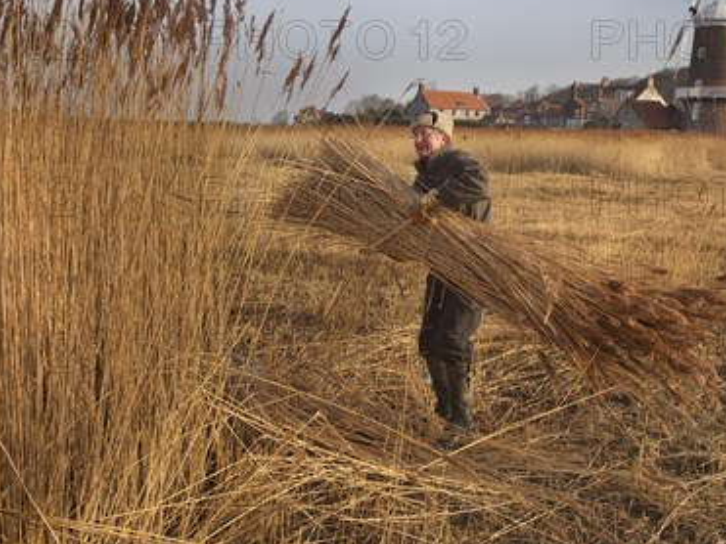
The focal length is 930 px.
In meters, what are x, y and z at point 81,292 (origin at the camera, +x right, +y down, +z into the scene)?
(-0.70, 0.05, 2.33)

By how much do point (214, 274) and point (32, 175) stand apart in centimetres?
62

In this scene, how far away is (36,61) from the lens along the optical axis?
220 centimetres

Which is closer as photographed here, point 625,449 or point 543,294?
point 543,294

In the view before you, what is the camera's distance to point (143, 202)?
7.96ft

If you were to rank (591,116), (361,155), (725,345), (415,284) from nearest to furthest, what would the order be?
(361,155), (725,345), (415,284), (591,116)

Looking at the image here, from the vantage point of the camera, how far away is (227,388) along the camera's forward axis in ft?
9.42

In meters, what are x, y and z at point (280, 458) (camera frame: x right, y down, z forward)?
(-0.23, 0.53, 2.66)

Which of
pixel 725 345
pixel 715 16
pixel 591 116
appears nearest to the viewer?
pixel 725 345

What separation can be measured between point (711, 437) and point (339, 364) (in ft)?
5.03

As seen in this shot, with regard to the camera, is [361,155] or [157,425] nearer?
[157,425]

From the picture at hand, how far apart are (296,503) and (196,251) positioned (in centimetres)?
79

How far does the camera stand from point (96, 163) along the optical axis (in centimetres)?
235

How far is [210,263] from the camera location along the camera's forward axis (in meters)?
2.59

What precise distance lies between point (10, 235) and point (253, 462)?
0.96 metres

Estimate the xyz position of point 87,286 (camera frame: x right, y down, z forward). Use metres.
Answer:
(-0.69, 0.04, 2.33)

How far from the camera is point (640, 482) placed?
3186mm

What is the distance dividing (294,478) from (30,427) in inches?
32.6

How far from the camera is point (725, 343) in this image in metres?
4.99

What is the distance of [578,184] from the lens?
14.1 meters

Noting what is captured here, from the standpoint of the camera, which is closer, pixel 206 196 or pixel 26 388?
pixel 26 388

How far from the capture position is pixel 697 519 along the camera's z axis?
2.99 metres

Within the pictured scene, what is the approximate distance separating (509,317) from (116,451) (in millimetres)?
1355
